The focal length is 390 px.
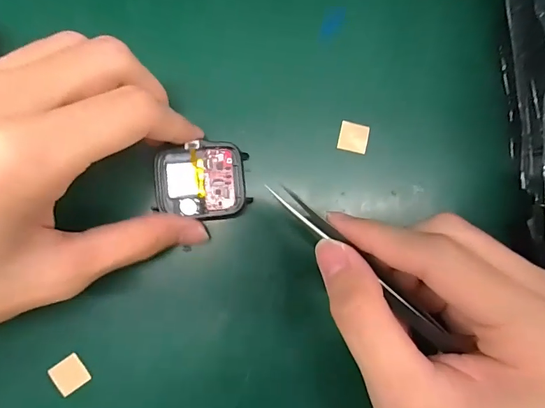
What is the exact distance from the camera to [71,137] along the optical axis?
0.126 m

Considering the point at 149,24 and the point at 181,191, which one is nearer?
the point at 181,191

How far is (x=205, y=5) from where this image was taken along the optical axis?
0.224 m

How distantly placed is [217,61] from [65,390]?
7.58 inches

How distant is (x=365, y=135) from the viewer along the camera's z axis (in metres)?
0.210

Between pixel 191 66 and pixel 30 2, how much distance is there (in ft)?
0.283

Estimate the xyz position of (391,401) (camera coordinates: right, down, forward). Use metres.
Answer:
(0.043, 0.072, 0.142)

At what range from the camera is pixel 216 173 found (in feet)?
0.639

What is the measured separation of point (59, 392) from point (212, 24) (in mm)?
211

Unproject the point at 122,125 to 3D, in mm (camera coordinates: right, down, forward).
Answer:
(-54, -29, 142)

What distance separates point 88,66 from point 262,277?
131 mm

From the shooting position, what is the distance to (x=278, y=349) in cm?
20.9

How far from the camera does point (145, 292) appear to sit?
0.654ft

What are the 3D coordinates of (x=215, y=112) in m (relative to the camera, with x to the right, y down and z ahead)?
(-0.035, -0.056, 0.239)

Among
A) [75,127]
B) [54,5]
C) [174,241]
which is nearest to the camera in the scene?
[75,127]

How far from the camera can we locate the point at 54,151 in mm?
121

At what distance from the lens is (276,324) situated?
21.2 centimetres

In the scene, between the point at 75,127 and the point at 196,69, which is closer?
the point at 75,127

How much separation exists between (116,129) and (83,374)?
0.417ft

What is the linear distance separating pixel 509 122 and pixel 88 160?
0.696 ft

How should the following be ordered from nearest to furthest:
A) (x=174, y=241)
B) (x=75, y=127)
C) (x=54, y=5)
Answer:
(x=75, y=127) → (x=174, y=241) → (x=54, y=5)

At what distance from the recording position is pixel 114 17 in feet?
0.707

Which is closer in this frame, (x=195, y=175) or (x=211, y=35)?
(x=195, y=175)
